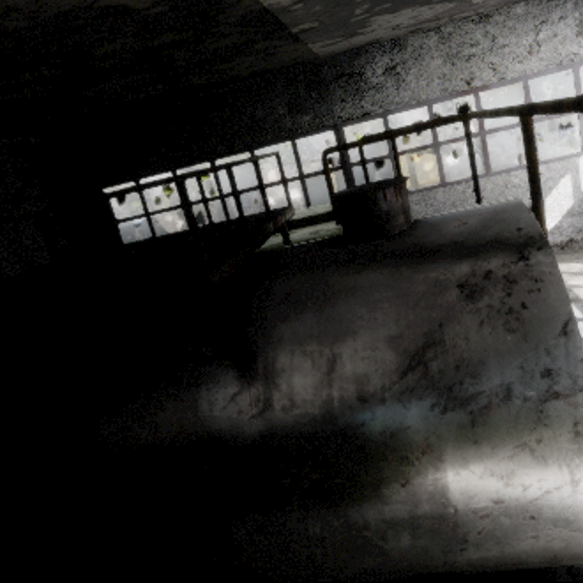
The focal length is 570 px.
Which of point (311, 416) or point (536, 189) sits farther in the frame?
point (536, 189)

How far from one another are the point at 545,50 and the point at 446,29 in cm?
271

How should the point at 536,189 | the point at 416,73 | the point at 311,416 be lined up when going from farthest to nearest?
the point at 416,73 → the point at 536,189 → the point at 311,416

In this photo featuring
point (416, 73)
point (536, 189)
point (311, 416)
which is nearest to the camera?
point (311, 416)

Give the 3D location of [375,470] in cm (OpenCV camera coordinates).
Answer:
(68, 144, 446)

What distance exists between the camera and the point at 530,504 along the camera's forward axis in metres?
4.31

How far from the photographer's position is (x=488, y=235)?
4.88 metres

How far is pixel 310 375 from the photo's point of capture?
464 centimetres

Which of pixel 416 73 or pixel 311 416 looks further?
pixel 416 73

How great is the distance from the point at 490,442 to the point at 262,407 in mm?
1821

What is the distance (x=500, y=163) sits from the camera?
3735 centimetres

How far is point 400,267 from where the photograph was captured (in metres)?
4.92

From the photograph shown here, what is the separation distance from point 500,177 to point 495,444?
13.6 m

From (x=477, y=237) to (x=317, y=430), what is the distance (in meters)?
2.16

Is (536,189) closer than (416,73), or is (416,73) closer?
(536,189)

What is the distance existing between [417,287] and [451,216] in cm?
111

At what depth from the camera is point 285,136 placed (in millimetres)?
17011

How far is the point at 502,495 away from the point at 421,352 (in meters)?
1.27

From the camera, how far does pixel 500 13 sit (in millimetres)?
15146

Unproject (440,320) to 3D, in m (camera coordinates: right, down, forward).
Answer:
(1.21, 0.24, 4.50)

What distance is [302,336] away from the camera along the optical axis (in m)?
4.80

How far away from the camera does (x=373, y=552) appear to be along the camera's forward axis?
4.78 metres

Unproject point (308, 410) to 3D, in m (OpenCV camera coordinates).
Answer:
(0.15, 0.98, 4.59)
